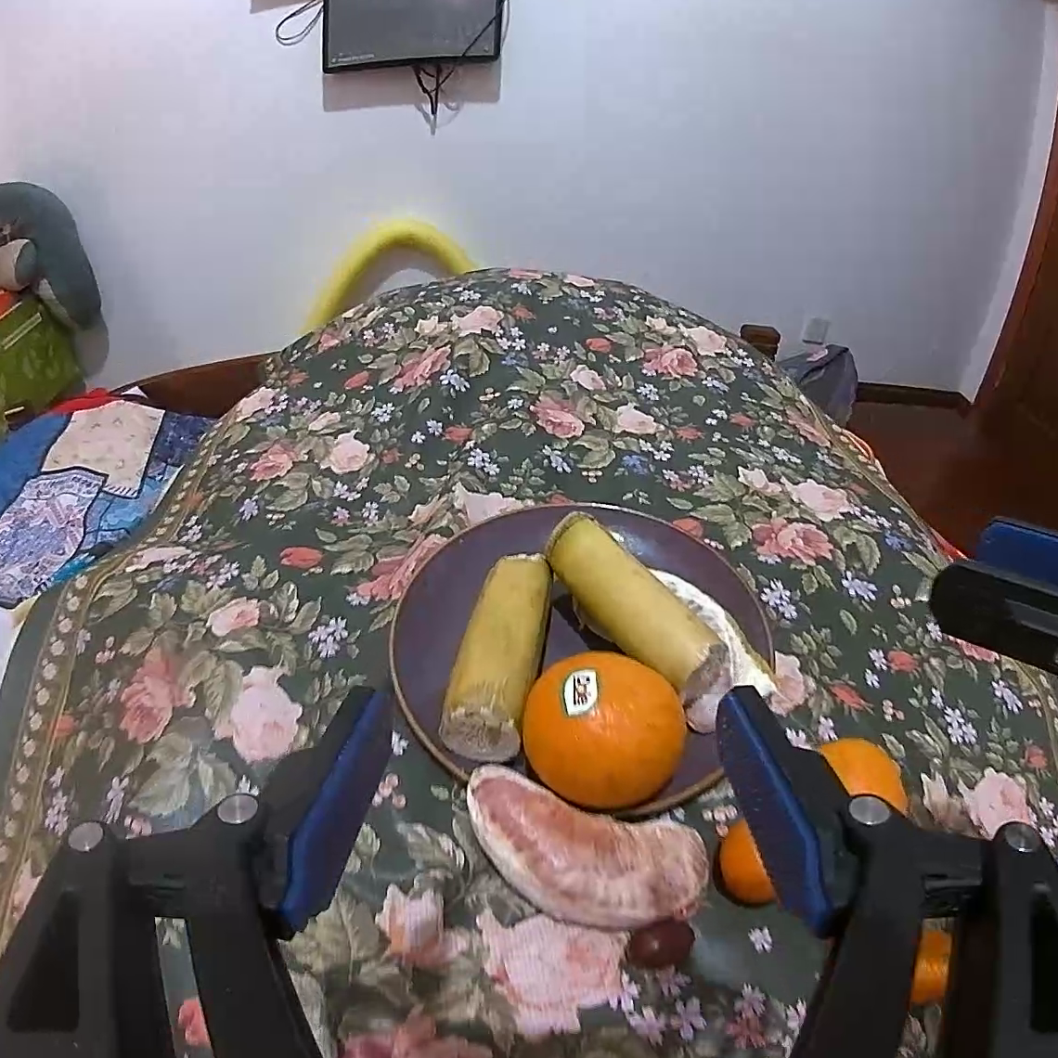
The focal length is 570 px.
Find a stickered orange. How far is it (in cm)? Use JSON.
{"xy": [604, 728], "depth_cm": 20.2}
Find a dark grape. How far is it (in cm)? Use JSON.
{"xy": [660, 941], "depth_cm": 17.2}
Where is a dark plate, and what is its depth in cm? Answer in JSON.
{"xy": [417, 628], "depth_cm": 28.3}
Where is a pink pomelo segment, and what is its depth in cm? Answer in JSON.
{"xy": [588, 856], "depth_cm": 19.4}
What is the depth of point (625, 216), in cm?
130.1
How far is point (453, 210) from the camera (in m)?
1.217
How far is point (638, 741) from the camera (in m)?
0.203
